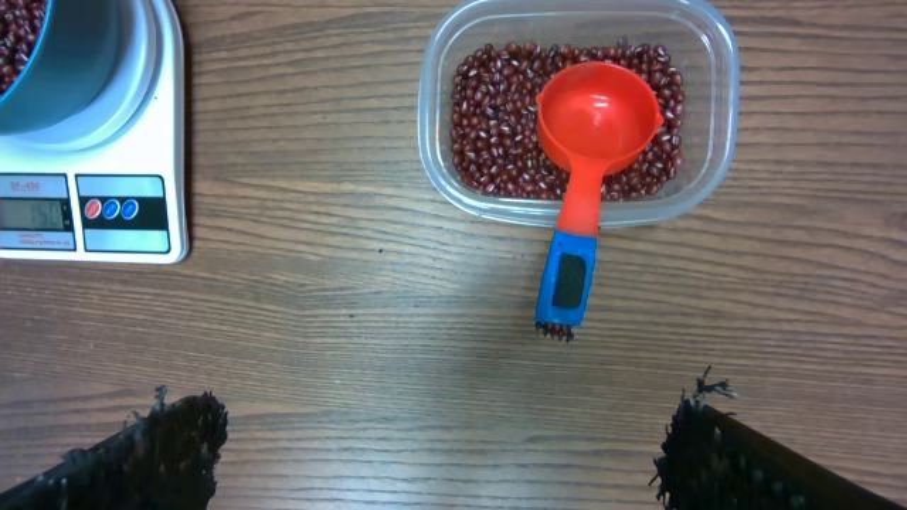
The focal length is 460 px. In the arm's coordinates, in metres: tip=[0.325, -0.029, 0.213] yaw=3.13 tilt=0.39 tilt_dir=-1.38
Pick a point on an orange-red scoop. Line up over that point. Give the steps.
Orange-red scoop: at (600, 118)
Where the gripper would land: (479, 288)
Offset right in the image ~ 0.072 m
Offset up in the image ~ 0.106 m
Image right, in the arm's axes = (cos(yaw), sin(yaw)) = (cos(3.13), sin(3.13)) = (-1.000, 0.012)
Image up, in the arm's axes = (-sin(yaw), cos(yaw)) = (-0.012, -1.000)
Move = offset right * image right + offset up * image up = 0.072 * (-1.000, 0.012) + 0.106 * (-0.012, -1.000) = (-0.073, -0.105) m
New position = tip + move = (0.325, -0.029) + (-0.073, -0.105) = (0.252, -0.134) m
Length of the move = sqrt((-0.073)**2 + (-0.105)**2) = 0.128 m
Lined up before the move (within 0.02 m)? 0.128 >= 0.02, so no
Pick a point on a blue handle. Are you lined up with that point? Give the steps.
Blue handle: at (564, 285)
Where the gripper would land: (479, 288)
Offset right in the image ~ 0.044 m
Offset up in the image ~ 0.014 m
Image right, in the arm's axes = (cos(yaw), sin(yaw)) = (cos(3.13), sin(3.13)) = (-1.000, 0.012)
Image up, in the arm's axes = (-sin(yaw), cos(yaw)) = (-0.012, -1.000)
Move = offset right * image right + offset up * image up = 0.044 * (-1.000, 0.012) + 0.014 * (-0.012, -1.000) = (-0.044, -0.013) m
New position = tip + move = (0.325, -0.029) + (-0.044, -0.013) = (0.281, -0.042) m
Length of the move = sqrt((-0.044)**2 + (-0.013)**2) = 0.046 m
Lined up (within 0.02 m)? 0.046 >= 0.02, so no
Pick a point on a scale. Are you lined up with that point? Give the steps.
Scale: at (92, 200)
Where the gripper would land: (479, 288)
Offset right in the image ~ -0.272 m
Offset up in the image ~ 0.061 m
Image right, in the arm's axes = (cos(yaw), sin(yaw)) = (cos(3.13), sin(3.13)) = (-1.000, 0.012)
Image up, in the arm's axes = (-sin(yaw), cos(yaw)) = (-0.012, -1.000)
Move = offset right * image right + offset up * image up = -0.272 * (-1.000, 0.012) + 0.061 * (-0.012, -1.000) = (0.271, -0.064) m
New position = tip + move = (0.325, -0.029) + (0.271, -0.064) = (0.596, -0.093) m
Length of the move = sqrt(0.271**2 + (-0.064)**2) = 0.278 m
Lined up (within 0.02 m)? 0.278 >= 0.02, so no
